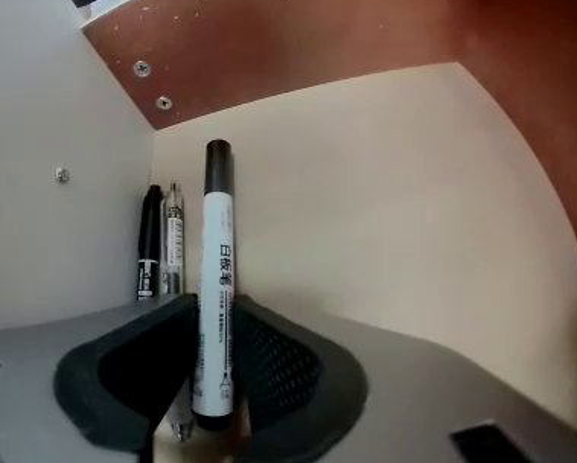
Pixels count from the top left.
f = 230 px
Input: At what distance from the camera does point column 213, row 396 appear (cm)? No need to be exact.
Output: 10 cm.
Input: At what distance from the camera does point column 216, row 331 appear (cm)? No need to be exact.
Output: 11 cm.
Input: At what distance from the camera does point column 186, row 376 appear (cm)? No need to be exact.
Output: 10 cm.
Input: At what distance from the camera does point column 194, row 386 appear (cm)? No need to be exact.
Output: 10 cm.
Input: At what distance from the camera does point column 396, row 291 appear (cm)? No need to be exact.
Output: 11 cm.
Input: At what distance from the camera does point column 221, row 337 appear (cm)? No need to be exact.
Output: 11 cm.
